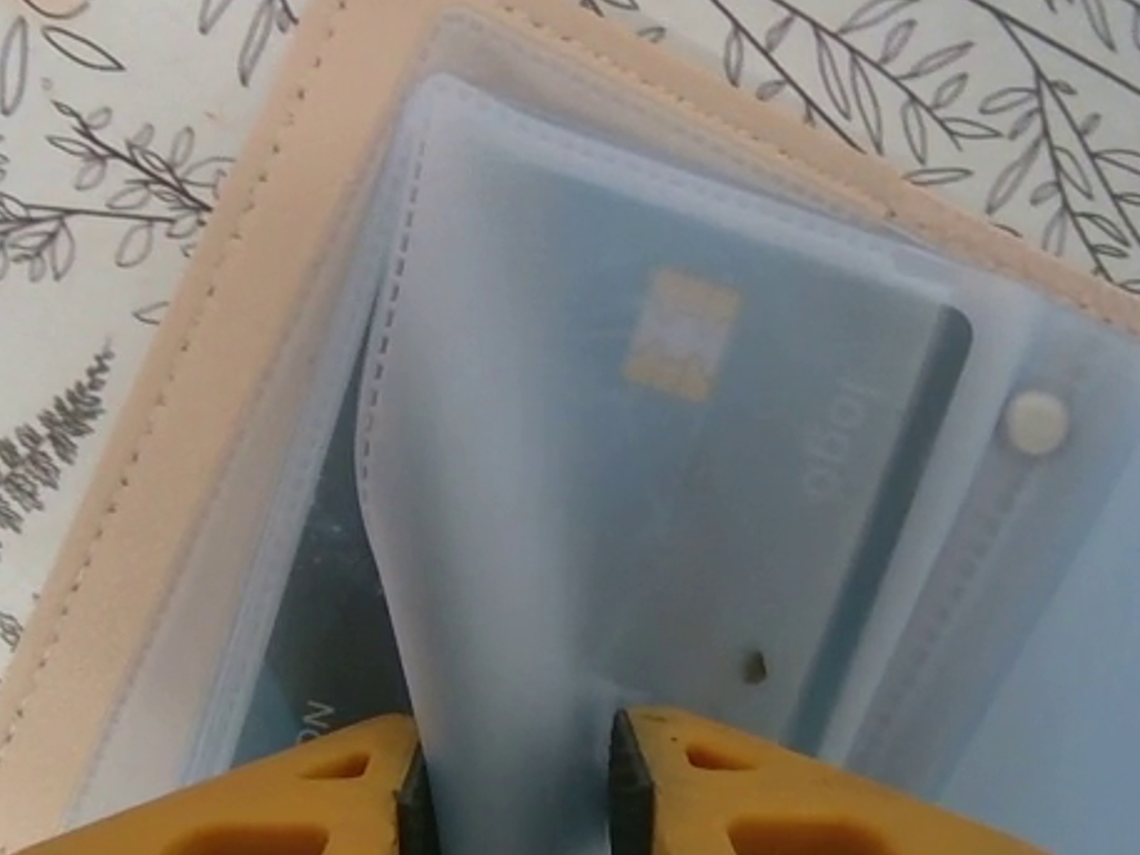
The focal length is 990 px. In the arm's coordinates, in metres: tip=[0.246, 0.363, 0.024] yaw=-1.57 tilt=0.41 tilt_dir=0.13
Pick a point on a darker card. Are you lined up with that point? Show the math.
Darker card: at (313, 669)
Where the gripper would land: (530, 741)
Offset right in the picture ≈ -0.024 m
Offset up in the picture ≈ 0.005 m
Picture right, in the arm's axes = (cos(yaw), sin(yaw)) = (cos(-1.57), sin(-1.57)) = (0.001, -1.000)
Picture up, in the arm's axes = (-sin(yaw), cos(yaw)) = (1.000, 0.001)
Move = offset right × picture right + offset up × picture up = -0.024 × (0.001, -1.000) + 0.005 × (1.000, 0.001) = (0.005, 0.024) m
Goal = tip + move = (0.246, 0.363) + (0.005, 0.024) = (0.251, 0.387) m
Distance to move = √(0.005² + 0.024²) = 0.025 m
Lined up (within 0.02 m)? 0.025 ≥ 0.02, so no
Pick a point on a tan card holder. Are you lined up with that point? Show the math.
Tan card holder: at (213, 320)
Where the gripper would land: (530, 741)
Offset right in the picture ≈ -0.033 m
Offset up in the picture ≈ 0.043 m
Picture right, in the arm's axes = (cos(yaw), sin(yaw)) = (cos(-1.57), sin(-1.57)) = (0.001, -1.000)
Picture up, in the arm's axes = (-sin(yaw), cos(yaw)) = (1.000, 0.001)
Move = offset right × picture right + offset up × picture up = -0.033 × (0.001, -1.000) + 0.043 × (1.000, 0.001) = (0.043, 0.033) m
Goal = tip + move = (0.246, 0.363) + (0.043, 0.033) = (0.289, 0.396) m
Distance to move = √(0.043² + 0.033²) = 0.054 m
Lined up (within 0.02 m)? 0.054 ≥ 0.02, so no
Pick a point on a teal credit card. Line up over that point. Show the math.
Teal credit card: at (782, 444)
Where the gripper would land: (530, 741)
Offset right in the picture ≈ 0.025 m
Offset up in the picture ≈ 0.029 m
Picture right, in the arm's axes = (cos(yaw), sin(yaw)) = (cos(-1.57), sin(-1.57)) = (0.001, -1.000)
Picture up, in the arm's axes = (-sin(yaw), cos(yaw)) = (1.000, 0.001)
Move = offset right × picture right + offset up × picture up = 0.025 × (0.001, -1.000) + 0.029 × (1.000, 0.001) = (0.029, -0.025) m
Goal = tip + move = (0.246, 0.363) + (0.029, -0.025) = (0.275, 0.338) m
Distance to move = √(0.029² + (-0.025)²) = 0.038 m
Lined up before the move (within 0.02 m)? 0.038 ≥ 0.02, so no
